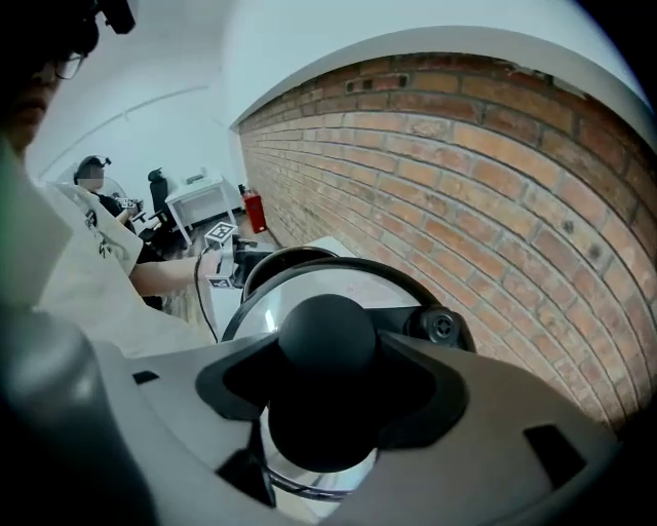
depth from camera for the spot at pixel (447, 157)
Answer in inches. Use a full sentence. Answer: From the viewpoint of this photo, the spot at pixel (447, 157) is 10.4 inches away.
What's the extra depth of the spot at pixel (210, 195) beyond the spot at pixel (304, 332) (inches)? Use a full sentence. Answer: Taking the spot at pixel (304, 332) as the reference, the spot at pixel (210, 195) is farther away by 79.0 inches.
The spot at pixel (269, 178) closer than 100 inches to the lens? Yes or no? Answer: yes
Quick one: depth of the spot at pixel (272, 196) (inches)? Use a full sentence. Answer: In this image, the depth of the spot at pixel (272, 196) is roughly 54.8 inches.
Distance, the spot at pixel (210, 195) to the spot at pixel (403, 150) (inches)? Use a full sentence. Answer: The distance separating the spot at pixel (210, 195) and the spot at pixel (403, 150) is roughly 112.8 inches.
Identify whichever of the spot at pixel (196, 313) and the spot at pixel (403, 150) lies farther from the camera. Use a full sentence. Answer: Looking at the spot at pixel (196, 313) and the spot at pixel (403, 150), the one further back is the spot at pixel (196, 313).
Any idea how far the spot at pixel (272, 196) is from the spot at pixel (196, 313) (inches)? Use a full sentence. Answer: The Euclidean distance from the spot at pixel (272, 196) to the spot at pixel (196, 313) measures 53.7 inches.
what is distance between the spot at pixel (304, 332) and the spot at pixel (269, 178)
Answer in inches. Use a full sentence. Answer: A straight line from the spot at pixel (304, 332) to the spot at pixel (269, 178) would be 59.7 inches long.
